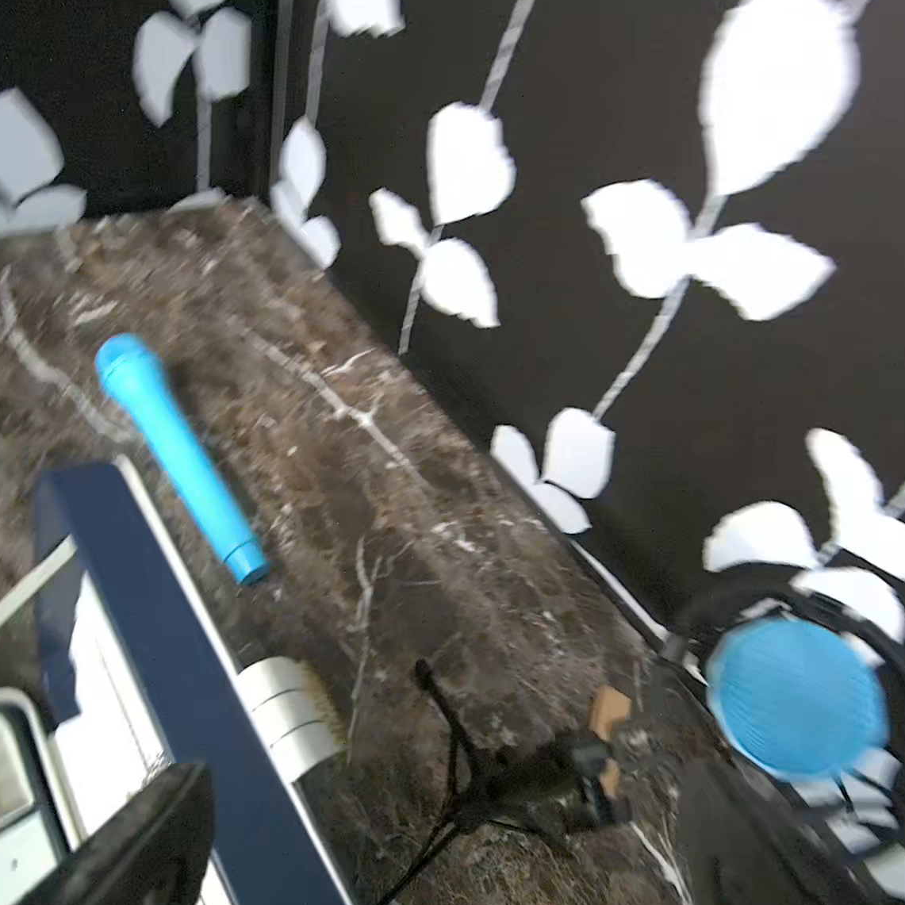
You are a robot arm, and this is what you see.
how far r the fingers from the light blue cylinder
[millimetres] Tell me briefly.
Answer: Right now, the light blue cylinder is 390 mm from the gripper tips.
